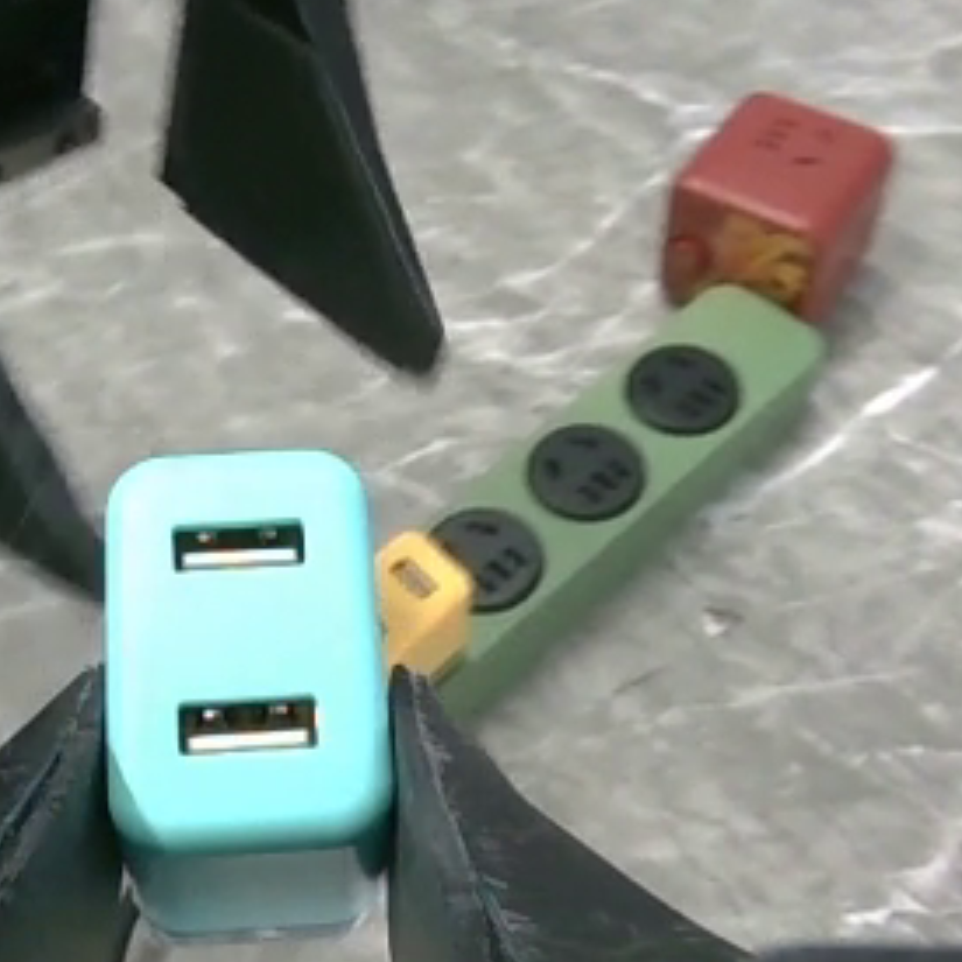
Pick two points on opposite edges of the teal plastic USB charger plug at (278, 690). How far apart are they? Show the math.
Actual size ≈ 2.5 cm
Endpoints: (107, 700), (387, 684)
Size in pixels = √((387 − 107)² + (700 − 684)²) = 280 px
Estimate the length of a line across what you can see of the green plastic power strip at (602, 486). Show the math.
Actual size ≈ 5.0 cm
Endpoints: (549, 428), (658, 546)
Size in pixels = √((658 − 549)² + (546 − 428)²) = 161 px
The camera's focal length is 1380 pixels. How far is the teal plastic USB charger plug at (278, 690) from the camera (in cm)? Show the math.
Distance from the camera = focal length × actual size / size in pixels = 1380 × 2.5 / 280 = 12.3 cm
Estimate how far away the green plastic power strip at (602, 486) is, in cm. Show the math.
Distance from the camera = focal length × actual size / size in pixels = 1380 × 5.0 / 161 = 42.9 cm
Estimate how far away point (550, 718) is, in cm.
41.1
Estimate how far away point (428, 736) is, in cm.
12.2
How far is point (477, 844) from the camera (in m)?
0.096
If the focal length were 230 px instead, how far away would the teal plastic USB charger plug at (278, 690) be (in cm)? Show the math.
Distance from the camera = focal length × actual size / size in pixels = 230 × 2.5 / 280 = 2.1 cm
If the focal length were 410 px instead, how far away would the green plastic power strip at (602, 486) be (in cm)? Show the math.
Distance from the camera = focal length × actual size / size in pixels = 410 × 5.0 / 161 = 12.7 cm
